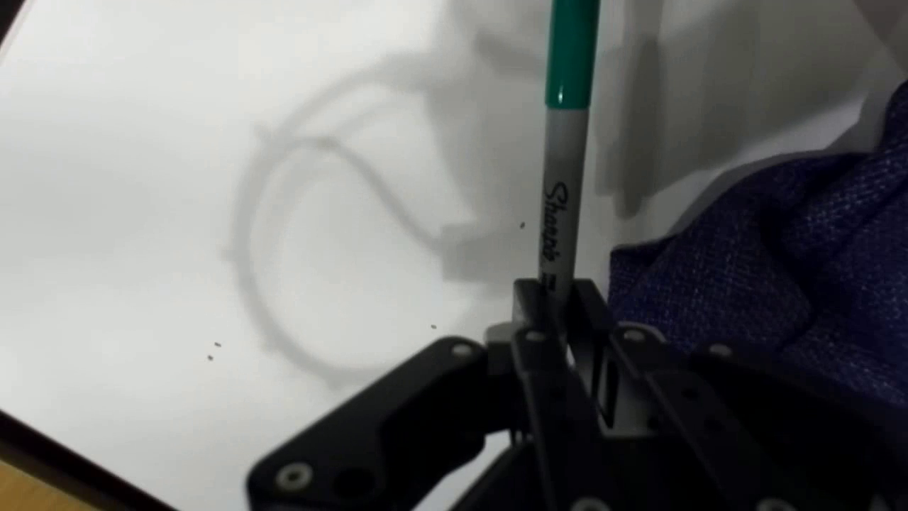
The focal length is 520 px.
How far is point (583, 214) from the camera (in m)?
0.237
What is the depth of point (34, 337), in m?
0.274
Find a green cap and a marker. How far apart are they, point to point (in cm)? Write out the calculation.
Green cap: at (572, 52), depth ≈ 13.8 cm
Marker: at (564, 171), depth ≈ 14.8 cm
Offset in the image plane ≈ 3.0 cm
Depth offset = 14.8 - 13.8 = 1.0 cm
Total distance = sqrt(offset in the image plane^2 + depth offset^2) = sqrt(3.0^2 + 1.0^2) = 3.2 cm
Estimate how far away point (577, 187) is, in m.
0.152
